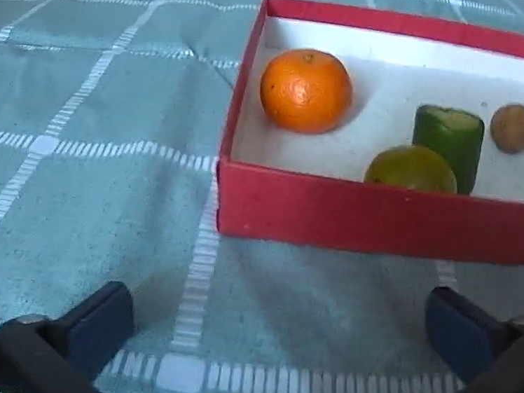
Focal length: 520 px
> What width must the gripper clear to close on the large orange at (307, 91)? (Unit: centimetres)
4.4 centimetres
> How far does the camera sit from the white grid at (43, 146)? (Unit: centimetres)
22.6 centimetres
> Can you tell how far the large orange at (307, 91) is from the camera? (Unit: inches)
9.2 inches
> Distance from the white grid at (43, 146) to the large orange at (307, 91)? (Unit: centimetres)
12.4 centimetres
